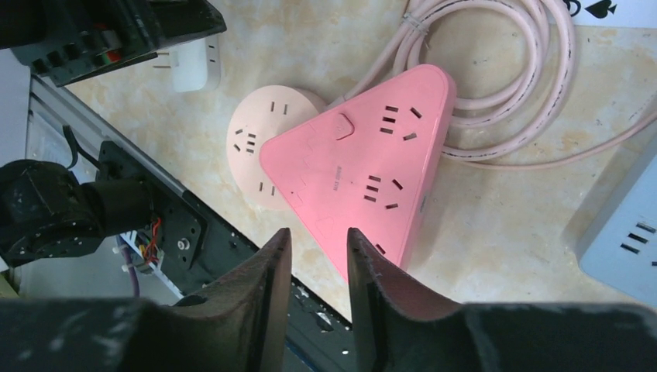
Prompt: If sunlight bounced off a mirror at the grey-blue power strip near 627,224 and landed on the triangular pink socket near 364,170, which way in the frame would the reflected light travel, right or left?
Response: left

Prompt: If the grey-blue power strip near 627,224 is going to bump into the triangular pink socket near 364,170 by moving sideways, it has to move which way in the picture, left or right?
Response: left

